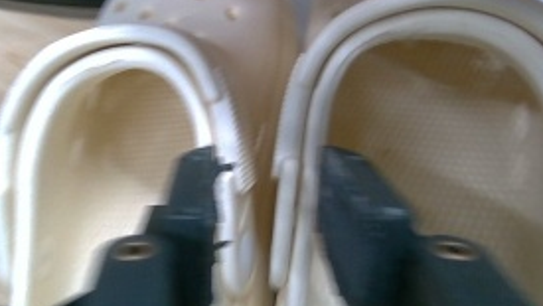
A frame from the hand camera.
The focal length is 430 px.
What distance is the spot at pixel (478, 123) from the camera at? Measure in centimetres. approx. 16.5 cm
What's the z-distance of the spot at pixel (155, 172) from the camera? Measure in centimetres. approx. 18.0 cm
Is distance camera to the spot at pixel (200, 233) smaller than 5 cm? Return a boolean. false
Estimate how far from the lens the spot at pixel (255, 267) is. Measure in centimetres. approx. 12.1 cm
depth of the spot at pixel (530, 147)
Measure in centimetres. approx. 14.7 cm
please estimate depth for the spot at pixel (95, 237)
Measure in centimetres. approx. 17.2 cm
What's the distance between the spot at pixel (427, 186) and the spot at pixel (95, 237)? Measure in centimetres. approx. 13.3 cm
Give the depth of the spot at pixel (427, 186) relative to the camera. Measure in centimetres. approx. 16.5 cm
